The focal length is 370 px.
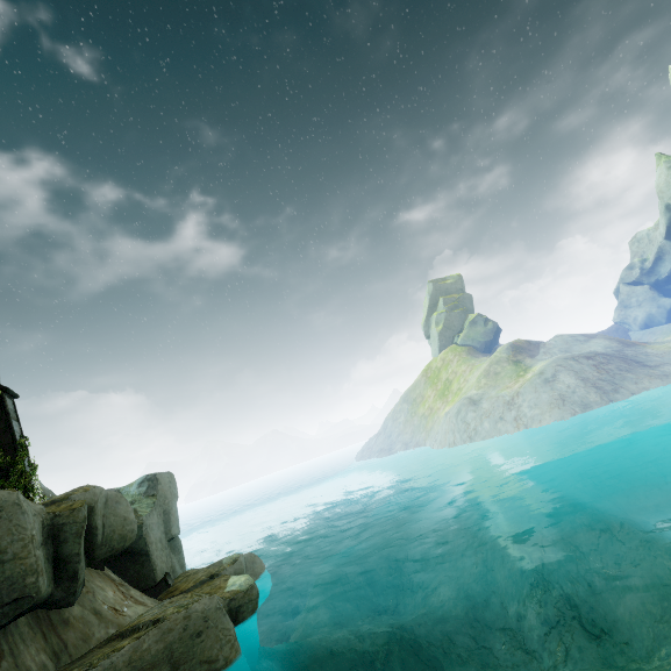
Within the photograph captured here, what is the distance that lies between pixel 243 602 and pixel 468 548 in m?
18.3

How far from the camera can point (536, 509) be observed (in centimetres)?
2155

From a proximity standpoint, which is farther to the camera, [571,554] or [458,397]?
[458,397]

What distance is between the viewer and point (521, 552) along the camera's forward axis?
2014 centimetres

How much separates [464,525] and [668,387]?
1787 cm

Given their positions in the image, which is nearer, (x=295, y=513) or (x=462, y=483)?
(x=462, y=483)

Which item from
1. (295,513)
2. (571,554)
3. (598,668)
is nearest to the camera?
(598,668)

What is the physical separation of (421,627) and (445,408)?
1189 inches

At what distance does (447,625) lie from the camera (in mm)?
19472

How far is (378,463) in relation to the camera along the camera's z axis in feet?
170

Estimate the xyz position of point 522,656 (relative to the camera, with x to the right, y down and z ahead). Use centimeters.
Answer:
(888, 1526, 1714)

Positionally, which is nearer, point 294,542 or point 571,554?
point 571,554

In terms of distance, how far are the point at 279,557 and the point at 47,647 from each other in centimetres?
4443

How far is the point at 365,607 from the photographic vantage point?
78.0 ft

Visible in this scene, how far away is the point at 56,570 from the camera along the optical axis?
880 centimetres

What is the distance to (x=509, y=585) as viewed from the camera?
19.8 metres

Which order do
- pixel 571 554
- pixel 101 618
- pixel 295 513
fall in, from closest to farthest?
1. pixel 101 618
2. pixel 571 554
3. pixel 295 513

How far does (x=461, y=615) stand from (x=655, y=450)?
1494 cm

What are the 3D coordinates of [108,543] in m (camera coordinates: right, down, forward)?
(-7.07, 6.52, 11.24)

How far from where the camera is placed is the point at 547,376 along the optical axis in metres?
32.3

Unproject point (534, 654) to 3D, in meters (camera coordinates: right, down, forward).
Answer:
(9.33, 14.99, 16.97)

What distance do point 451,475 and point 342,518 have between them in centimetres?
1883

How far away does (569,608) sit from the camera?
1734 cm
